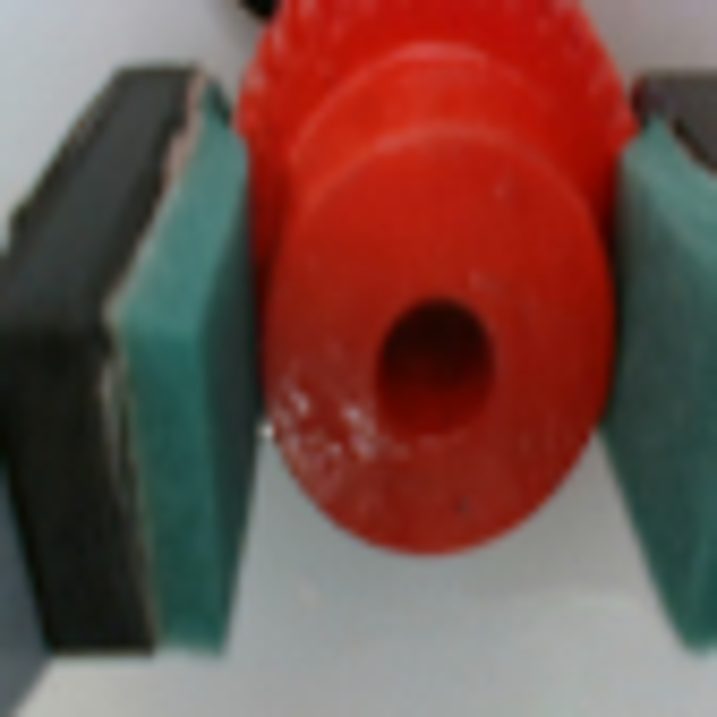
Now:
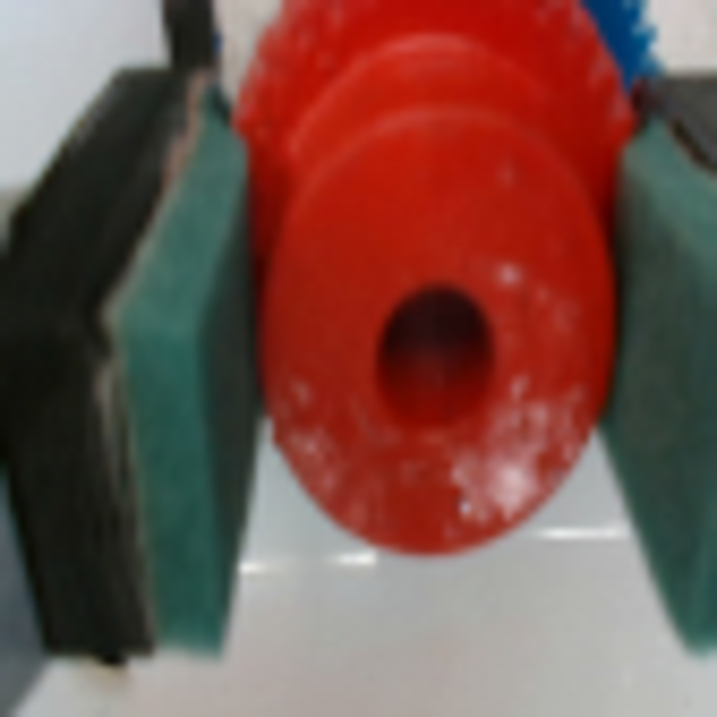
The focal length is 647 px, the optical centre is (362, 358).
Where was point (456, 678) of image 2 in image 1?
out of view
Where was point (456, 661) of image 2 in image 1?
out of view
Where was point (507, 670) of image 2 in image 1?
out of view
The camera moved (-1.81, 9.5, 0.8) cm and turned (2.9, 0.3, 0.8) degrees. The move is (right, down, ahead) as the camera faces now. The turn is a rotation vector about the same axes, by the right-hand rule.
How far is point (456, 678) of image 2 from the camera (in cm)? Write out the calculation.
Same point in image 1: out of view, so can't triangulate
Depth by eye ≈ 41.2 cm
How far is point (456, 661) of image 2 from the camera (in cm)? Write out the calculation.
Same point in image 1: out of view, so can't triangulate
Depth by eye ≈ 40.7 cm
